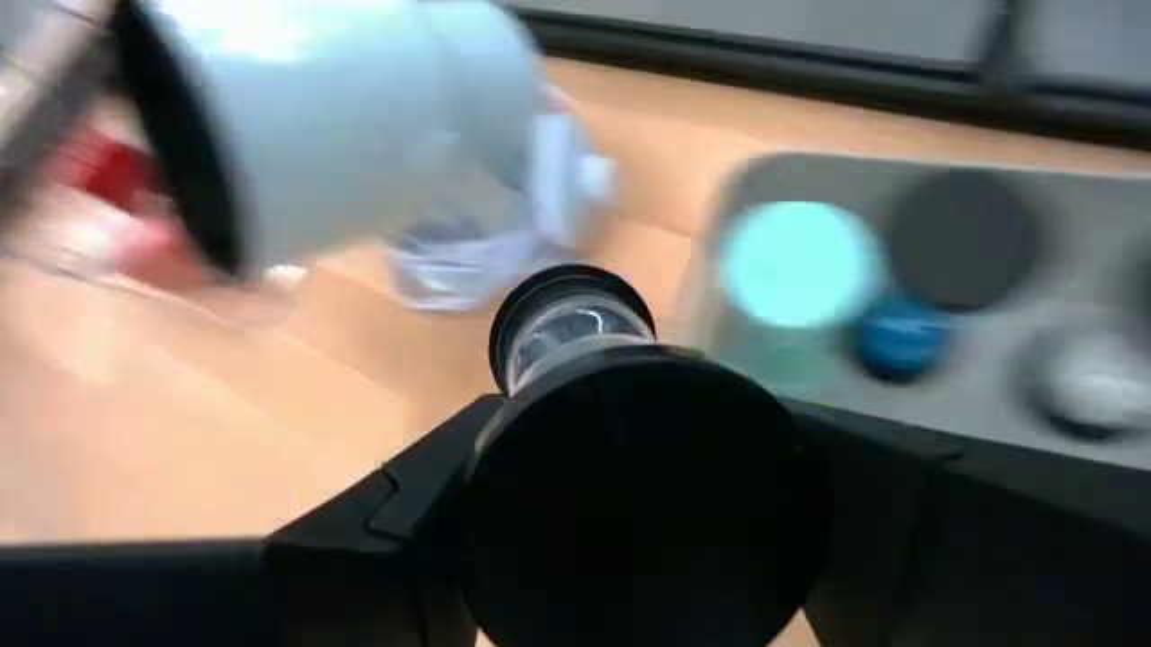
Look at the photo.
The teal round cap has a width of 5 centimetres.
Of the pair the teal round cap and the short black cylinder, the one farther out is the teal round cap.
